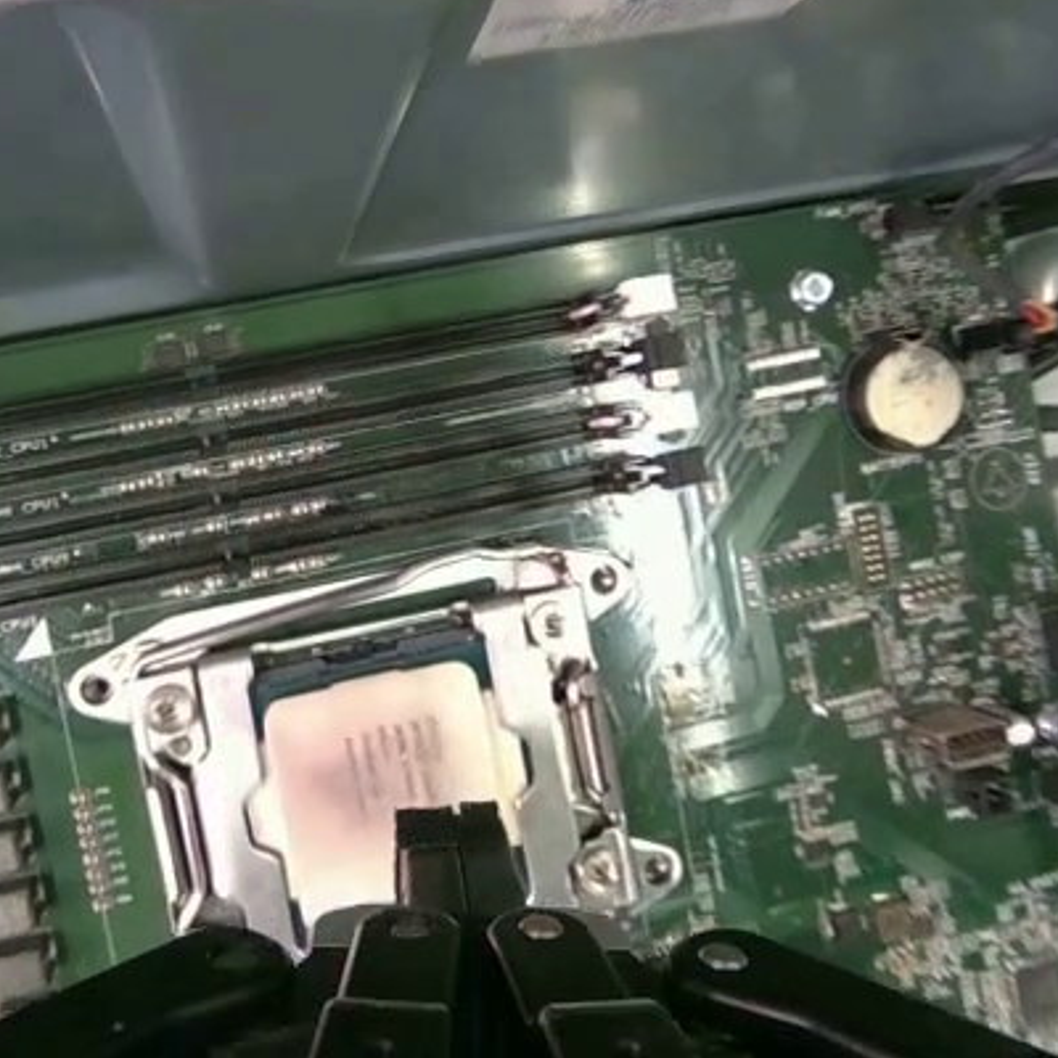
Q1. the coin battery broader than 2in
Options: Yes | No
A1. No

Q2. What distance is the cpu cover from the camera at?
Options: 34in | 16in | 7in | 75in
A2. 7in

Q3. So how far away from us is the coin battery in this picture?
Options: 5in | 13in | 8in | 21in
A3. 8in

